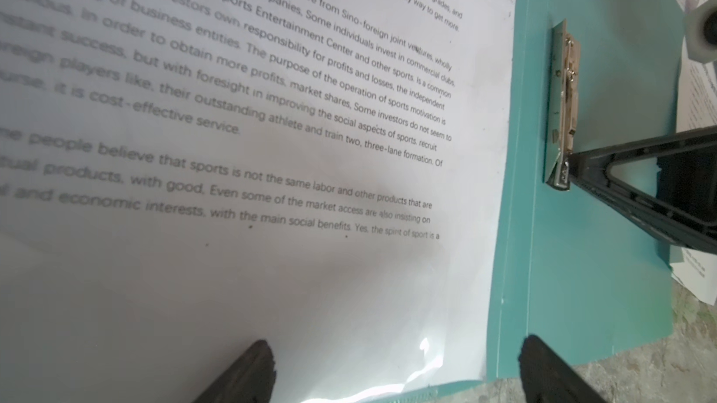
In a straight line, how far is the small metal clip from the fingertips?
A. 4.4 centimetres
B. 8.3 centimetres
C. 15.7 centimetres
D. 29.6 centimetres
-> C
